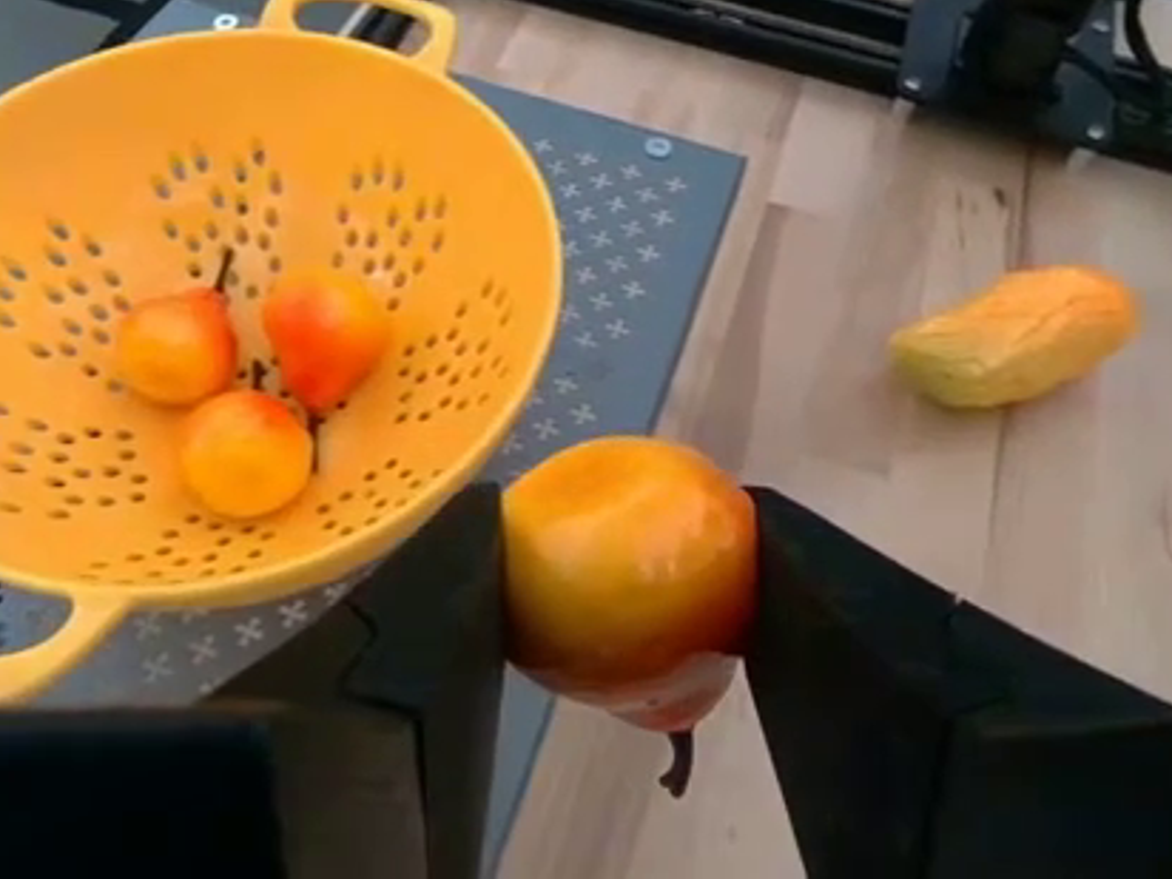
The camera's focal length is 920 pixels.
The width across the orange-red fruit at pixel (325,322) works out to 3.1 cm.
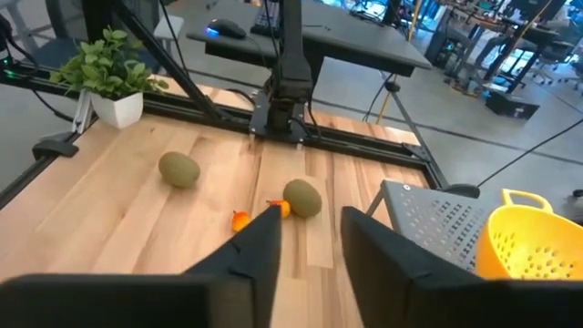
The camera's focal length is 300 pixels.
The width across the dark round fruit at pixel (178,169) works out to 6.9 cm.
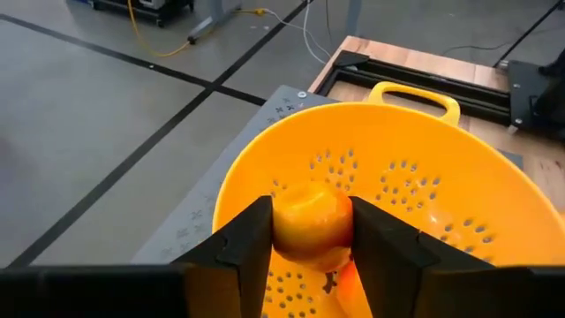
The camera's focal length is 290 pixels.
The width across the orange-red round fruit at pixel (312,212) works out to 2.4 cm.
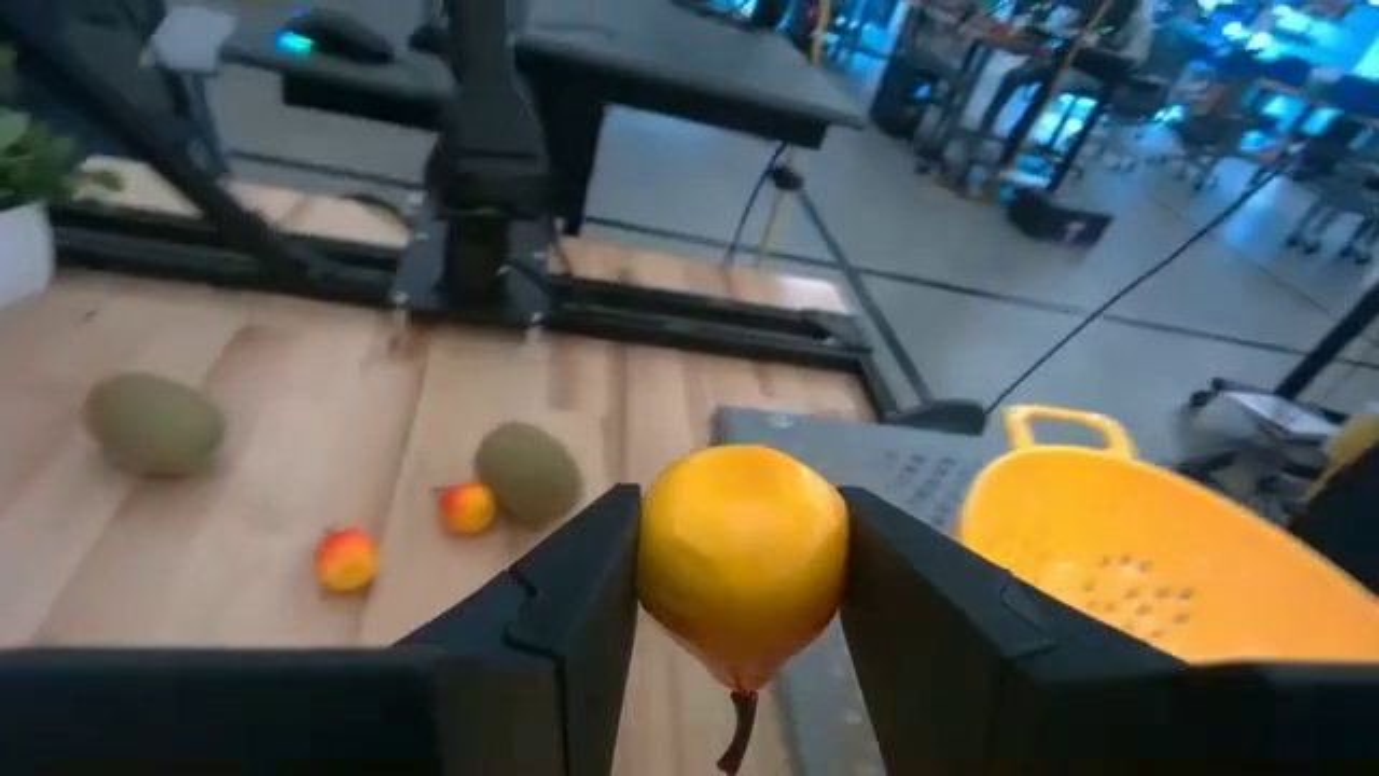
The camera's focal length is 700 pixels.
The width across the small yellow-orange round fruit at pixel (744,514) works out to 3.1 cm.
